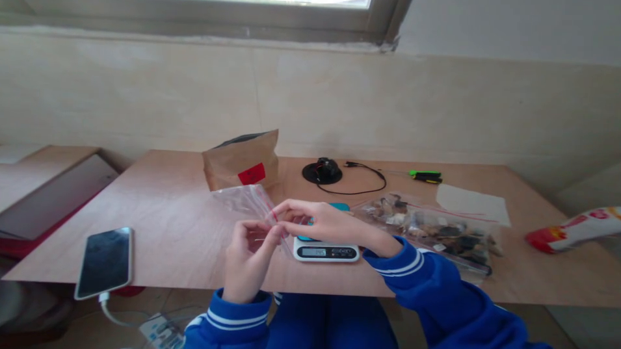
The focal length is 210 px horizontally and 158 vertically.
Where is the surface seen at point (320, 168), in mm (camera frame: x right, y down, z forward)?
(28, -23, 631)

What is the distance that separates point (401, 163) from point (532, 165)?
46.1 cm

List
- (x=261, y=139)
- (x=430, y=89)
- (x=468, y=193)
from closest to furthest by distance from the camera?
(x=261, y=139), (x=430, y=89), (x=468, y=193)

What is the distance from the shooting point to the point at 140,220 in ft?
1.506

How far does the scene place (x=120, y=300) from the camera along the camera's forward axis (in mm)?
747

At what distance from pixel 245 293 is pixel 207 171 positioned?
0.982 ft

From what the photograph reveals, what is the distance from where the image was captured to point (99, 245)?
1.281 ft

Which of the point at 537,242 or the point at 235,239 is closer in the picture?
the point at 235,239

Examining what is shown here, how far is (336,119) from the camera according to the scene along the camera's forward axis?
0.600m

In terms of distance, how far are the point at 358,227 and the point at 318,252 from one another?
221mm

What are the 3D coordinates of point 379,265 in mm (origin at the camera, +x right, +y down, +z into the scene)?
(83, 145, 239)

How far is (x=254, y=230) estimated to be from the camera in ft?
0.934

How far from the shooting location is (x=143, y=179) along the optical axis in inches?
23.00

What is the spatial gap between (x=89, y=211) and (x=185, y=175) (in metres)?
0.235

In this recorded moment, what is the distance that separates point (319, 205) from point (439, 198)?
475 millimetres

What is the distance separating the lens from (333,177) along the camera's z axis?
2.048 feet

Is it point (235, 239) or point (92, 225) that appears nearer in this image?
point (235, 239)

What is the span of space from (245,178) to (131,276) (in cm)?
31.5

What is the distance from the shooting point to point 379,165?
0.701 metres

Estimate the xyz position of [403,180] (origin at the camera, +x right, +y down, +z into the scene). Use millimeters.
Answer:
(281, 25, 641)

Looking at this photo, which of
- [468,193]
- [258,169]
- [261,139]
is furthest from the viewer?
[468,193]

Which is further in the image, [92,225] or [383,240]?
[92,225]

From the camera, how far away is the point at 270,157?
0.492 meters
